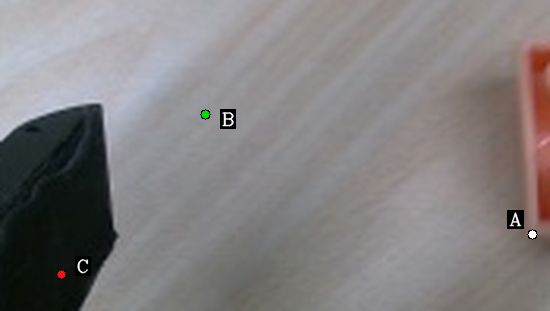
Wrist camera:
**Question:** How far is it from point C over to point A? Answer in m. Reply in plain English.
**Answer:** It comes to 0.084 meters.

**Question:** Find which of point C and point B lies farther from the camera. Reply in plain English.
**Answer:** Looks like point B.

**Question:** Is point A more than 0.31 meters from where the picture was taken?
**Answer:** No.

